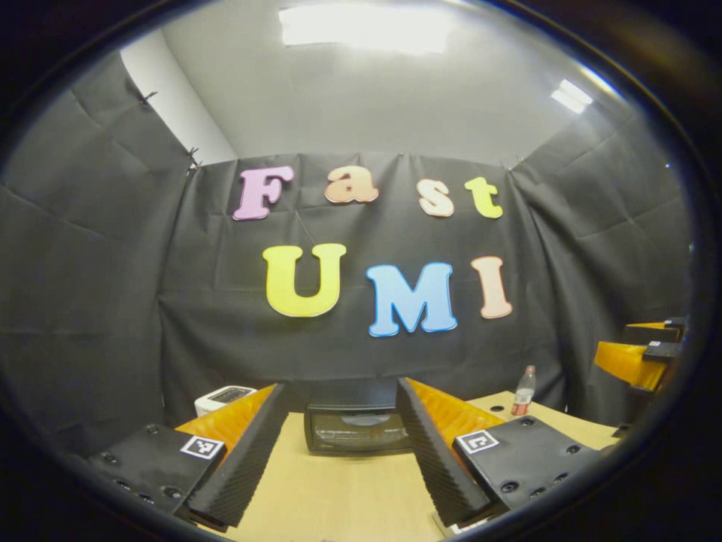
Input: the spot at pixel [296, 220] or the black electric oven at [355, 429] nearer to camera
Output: The black electric oven at [355, 429] is the nearer one.
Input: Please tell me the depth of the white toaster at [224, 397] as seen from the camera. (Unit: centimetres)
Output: The depth is 56.0 cm.
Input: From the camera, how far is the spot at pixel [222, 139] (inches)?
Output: Looks like 87.5 in.
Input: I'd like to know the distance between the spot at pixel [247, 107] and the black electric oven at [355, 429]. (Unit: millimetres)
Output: Straight line: 3217 mm.
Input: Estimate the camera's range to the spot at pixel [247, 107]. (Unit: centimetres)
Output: I'd say 190.8 cm.
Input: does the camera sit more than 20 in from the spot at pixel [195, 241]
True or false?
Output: true
